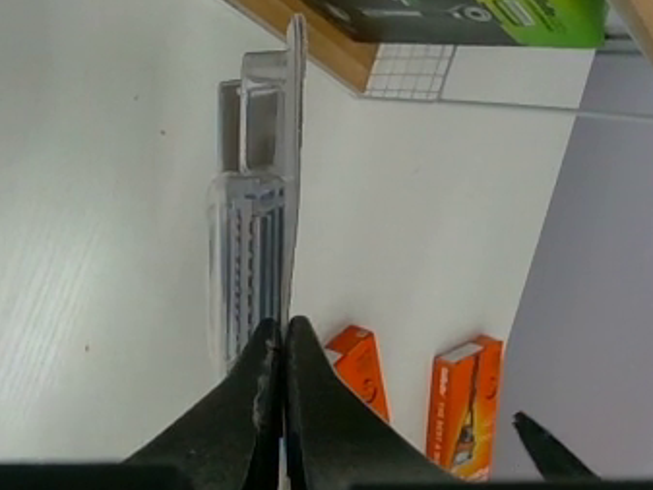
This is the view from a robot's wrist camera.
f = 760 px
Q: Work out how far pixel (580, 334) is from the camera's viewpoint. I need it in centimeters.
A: It's roughly 91.5 centimeters from the lens.
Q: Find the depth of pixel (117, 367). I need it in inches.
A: I'd say 18.4 inches.
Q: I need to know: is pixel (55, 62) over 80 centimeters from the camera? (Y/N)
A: N
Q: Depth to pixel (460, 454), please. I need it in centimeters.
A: 81.0 centimeters from the camera.
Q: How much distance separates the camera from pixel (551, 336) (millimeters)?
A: Somewhere near 933 millimeters.
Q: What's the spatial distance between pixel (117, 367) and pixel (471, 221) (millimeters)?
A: It's about 427 millimeters.
